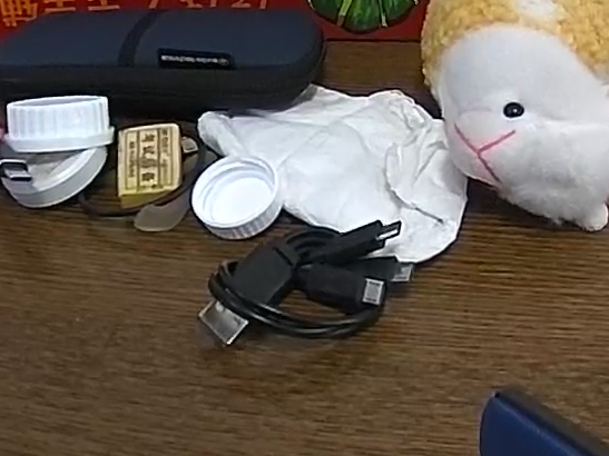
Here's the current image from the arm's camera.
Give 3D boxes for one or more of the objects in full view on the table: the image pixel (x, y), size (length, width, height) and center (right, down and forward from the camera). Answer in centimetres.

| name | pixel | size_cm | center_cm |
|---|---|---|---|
| black USB cable | [343, 274] | [5.9, 3.0, 1.7] | [-0.1, 1.8, 24.3] |

